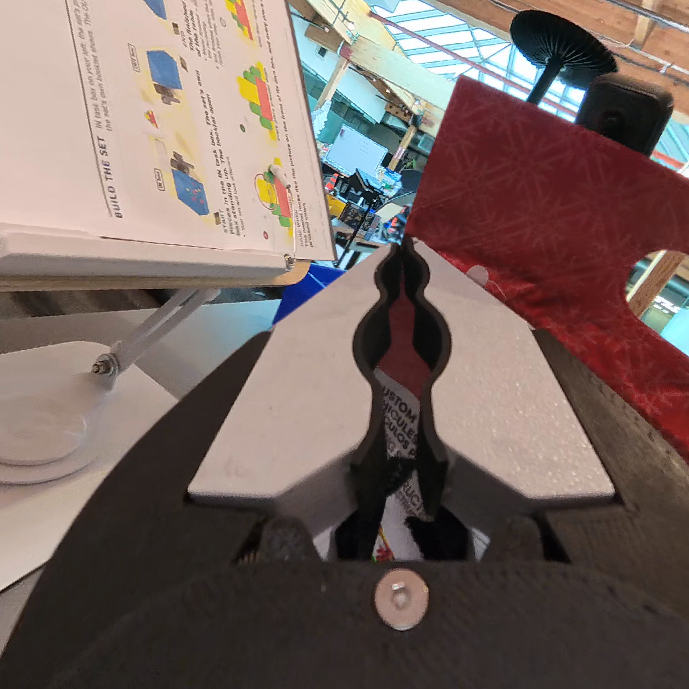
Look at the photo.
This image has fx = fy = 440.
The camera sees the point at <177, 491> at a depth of 7.1 cm.
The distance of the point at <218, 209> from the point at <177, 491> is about 26.1 cm.
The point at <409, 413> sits 15.4 cm from the camera.
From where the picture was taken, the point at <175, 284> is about 27.7 cm away.
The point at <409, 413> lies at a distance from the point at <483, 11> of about 500.5 cm.
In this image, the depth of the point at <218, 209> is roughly 30.0 cm.
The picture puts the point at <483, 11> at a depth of 374.4 cm.
